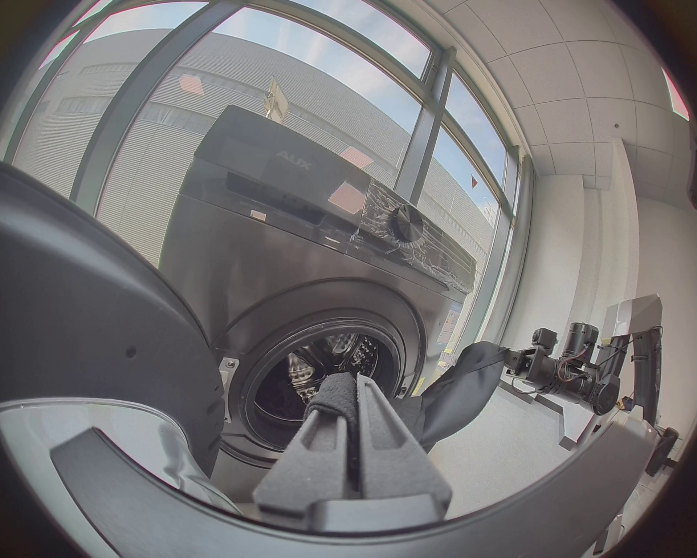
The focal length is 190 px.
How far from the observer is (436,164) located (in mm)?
1165

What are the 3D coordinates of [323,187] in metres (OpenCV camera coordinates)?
(-0.029, -0.109, 0.213)

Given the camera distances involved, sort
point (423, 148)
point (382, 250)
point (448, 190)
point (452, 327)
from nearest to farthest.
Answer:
point (382, 250) → point (452, 327) → point (423, 148) → point (448, 190)

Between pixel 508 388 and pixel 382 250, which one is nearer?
pixel 382 250

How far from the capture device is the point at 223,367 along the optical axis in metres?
0.212

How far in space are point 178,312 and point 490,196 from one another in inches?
93.19

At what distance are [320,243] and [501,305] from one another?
228.2cm

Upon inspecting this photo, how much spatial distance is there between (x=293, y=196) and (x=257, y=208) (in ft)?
0.137

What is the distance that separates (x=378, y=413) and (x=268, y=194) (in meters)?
0.215

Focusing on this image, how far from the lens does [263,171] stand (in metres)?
0.176

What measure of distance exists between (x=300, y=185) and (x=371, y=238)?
0.382ft

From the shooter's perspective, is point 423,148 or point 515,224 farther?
point 515,224

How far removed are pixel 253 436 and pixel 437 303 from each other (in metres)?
0.442

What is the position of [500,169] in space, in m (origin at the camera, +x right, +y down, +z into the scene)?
(1.743, -1.252, 1.597)

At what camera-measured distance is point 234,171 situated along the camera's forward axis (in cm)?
16.1

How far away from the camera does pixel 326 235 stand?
9.14 inches

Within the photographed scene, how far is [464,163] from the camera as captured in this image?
1.307 m

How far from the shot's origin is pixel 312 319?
26.1 cm

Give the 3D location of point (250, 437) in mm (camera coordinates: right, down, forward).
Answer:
(-178, 290, 253)

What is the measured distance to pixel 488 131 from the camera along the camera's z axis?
4.428ft

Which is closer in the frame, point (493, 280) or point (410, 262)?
point (410, 262)

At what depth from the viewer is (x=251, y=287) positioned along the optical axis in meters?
0.207

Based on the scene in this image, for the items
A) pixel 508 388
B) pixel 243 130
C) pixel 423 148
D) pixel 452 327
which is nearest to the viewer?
pixel 243 130
